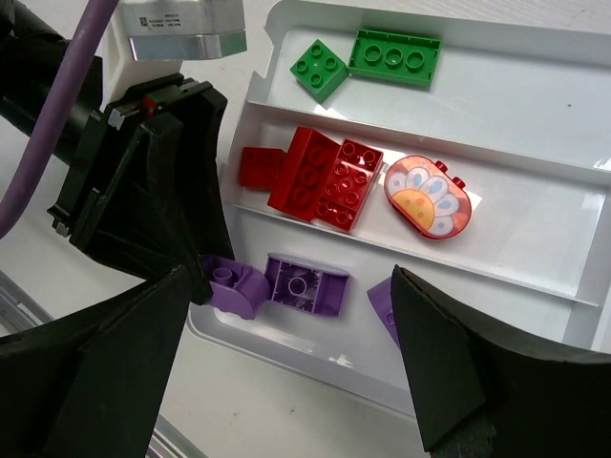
Using the round red brick at (427, 197) as the baseline, is the small white sticker at (176, 18) closer to the camera or farther from it?
Closer
To drag the small white sticker at (176, 18) across to the round red brick at (427, 197), does it go up or down in the image?
Down
Judging by the photo, is the round red brick at (427, 197) more to the left or more to the right than the small white sticker at (176, 18)?
Right
